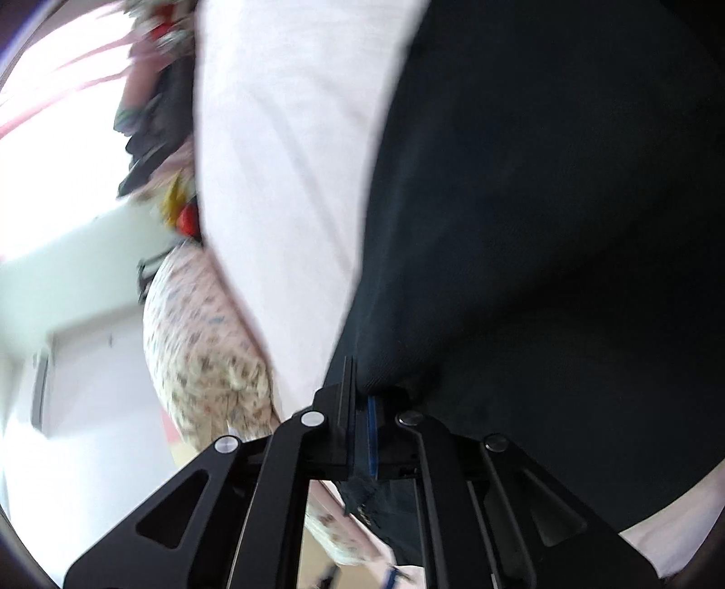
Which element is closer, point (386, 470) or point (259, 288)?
point (386, 470)

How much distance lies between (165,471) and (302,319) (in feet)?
5.480

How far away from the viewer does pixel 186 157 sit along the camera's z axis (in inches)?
60.91

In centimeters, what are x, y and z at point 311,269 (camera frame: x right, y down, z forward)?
(-5.0, -2.7, 27.7)

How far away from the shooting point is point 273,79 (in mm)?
211

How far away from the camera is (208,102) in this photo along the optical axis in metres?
0.454

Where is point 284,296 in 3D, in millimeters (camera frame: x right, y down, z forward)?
(-105, 0, 373)

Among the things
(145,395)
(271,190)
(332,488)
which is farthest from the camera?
(145,395)

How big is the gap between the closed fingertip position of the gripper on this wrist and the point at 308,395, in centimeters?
35.3

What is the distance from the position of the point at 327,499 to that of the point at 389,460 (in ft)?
2.643

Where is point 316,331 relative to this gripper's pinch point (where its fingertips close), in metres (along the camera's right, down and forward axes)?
(-0.052, 0.005, 0.186)

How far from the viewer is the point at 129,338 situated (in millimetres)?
1847

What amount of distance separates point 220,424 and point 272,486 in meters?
0.918

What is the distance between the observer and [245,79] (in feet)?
0.855

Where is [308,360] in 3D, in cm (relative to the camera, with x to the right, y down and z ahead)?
(-7.3, 9.0, 37.7)

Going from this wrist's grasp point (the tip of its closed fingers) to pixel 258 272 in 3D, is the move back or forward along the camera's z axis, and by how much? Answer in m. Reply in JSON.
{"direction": "forward", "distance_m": 0.320}

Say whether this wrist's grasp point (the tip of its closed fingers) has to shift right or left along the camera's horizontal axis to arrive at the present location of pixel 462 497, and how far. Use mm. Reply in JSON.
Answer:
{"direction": "right", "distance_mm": 20}

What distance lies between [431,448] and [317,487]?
0.818 metres

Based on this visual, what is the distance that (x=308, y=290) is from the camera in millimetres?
298

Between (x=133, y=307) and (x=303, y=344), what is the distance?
272.1cm

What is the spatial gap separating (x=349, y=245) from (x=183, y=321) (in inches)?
26.25

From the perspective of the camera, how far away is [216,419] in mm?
721

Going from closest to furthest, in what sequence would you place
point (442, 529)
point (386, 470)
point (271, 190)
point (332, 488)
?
point (442, 529) < point (386, 470) < point (271, 190) < point (332, 488)

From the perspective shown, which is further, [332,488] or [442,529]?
[332,488]

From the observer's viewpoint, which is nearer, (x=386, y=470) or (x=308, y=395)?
(x=386, y=470)

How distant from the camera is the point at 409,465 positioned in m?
0.062

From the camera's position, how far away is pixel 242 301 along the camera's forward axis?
2.254ft
